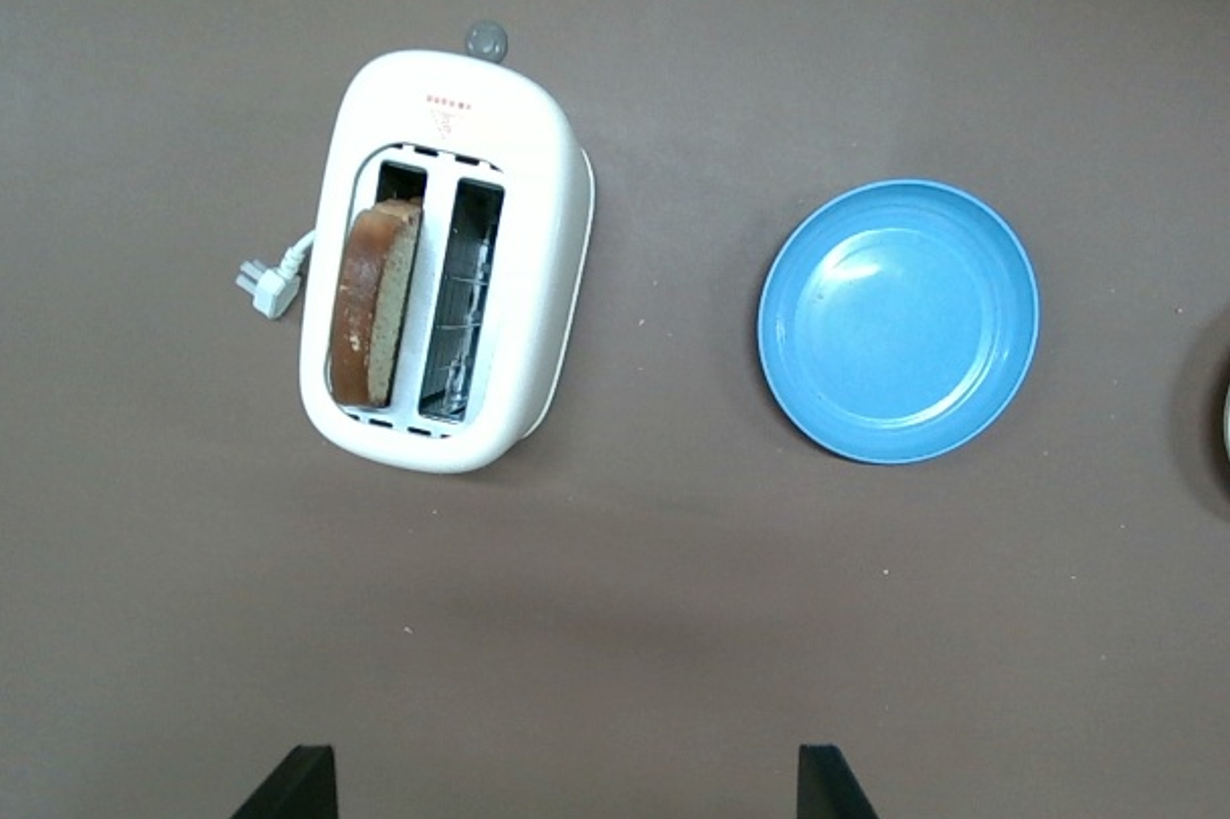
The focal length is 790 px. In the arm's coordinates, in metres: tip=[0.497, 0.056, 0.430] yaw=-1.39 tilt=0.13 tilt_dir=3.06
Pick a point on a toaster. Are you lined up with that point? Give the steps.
Toaster: at (454, 134)
Spot straight below the gripper: (626, 424)
Error right in the image ≈ -0.081 m
Error up in the image ≈ 0.178 m
Image right, in the arm's axes = (cos(yaw), sin(yaw)) = (cos(-1.39), sin(-1.39)) = (0.180, -0.984)
Image up, in the arm's axes = (-sin(yaw), cos(yaw)) = (0.984, 0.180)
Move = error right × image right + error up × image up = -0.081 × (0.180, -0.984) + 0.178 × (0.984, 0.180) = (0.161, 0.112) m
New position = tip + move = (0.497, 0.056) + (0.161, 0.112) = (0.658, 0.168) m
Length of the move = √(0.161² + 0.112²) = 0.196 m
Lined up (within 0.02 m)? 0.196 ≥ 0.02, so no
